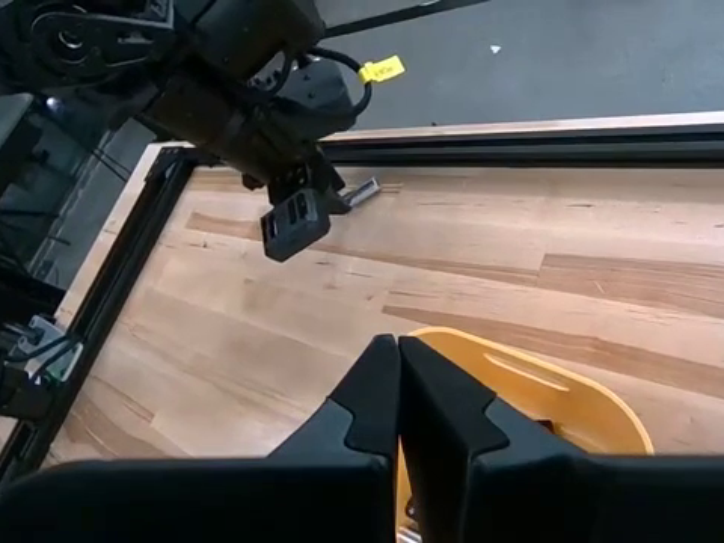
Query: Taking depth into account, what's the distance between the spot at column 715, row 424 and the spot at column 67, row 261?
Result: 331.6 cm
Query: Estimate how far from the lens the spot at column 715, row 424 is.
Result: 25.4 cm
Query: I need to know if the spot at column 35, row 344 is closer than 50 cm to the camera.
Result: No
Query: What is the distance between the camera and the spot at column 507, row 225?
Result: 37.4 cm
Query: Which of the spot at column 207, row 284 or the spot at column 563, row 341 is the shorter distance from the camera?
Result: The spot at column 563, row 341
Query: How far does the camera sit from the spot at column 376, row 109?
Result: 191.9 cm
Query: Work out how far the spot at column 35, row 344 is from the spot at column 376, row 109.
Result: 153.7 cm
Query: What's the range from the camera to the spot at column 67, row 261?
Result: 292.1 cm
